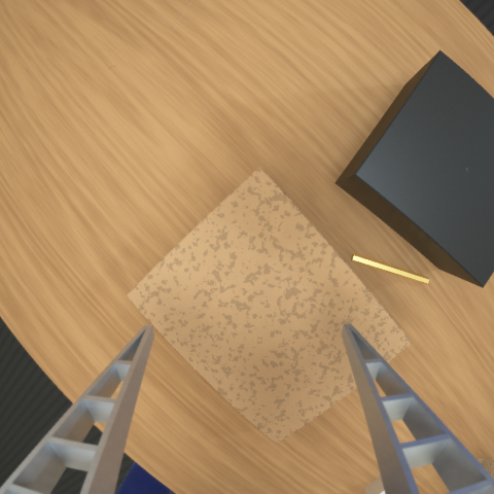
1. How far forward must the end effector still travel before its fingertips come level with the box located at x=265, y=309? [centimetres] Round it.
Approximately 7 centimeters.
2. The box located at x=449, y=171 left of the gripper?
No.
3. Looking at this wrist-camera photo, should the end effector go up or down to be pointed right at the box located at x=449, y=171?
Up.
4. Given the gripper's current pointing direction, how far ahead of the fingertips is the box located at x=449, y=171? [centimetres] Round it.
Approximately 5 centimeters.
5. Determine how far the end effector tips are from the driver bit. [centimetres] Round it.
Approximately 14 centimeters.
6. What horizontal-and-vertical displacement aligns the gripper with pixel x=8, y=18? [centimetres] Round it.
Left: 26 centimeters, up: 21 centimeters.
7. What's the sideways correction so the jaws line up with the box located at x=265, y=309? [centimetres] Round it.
Right: 1 centimeter.
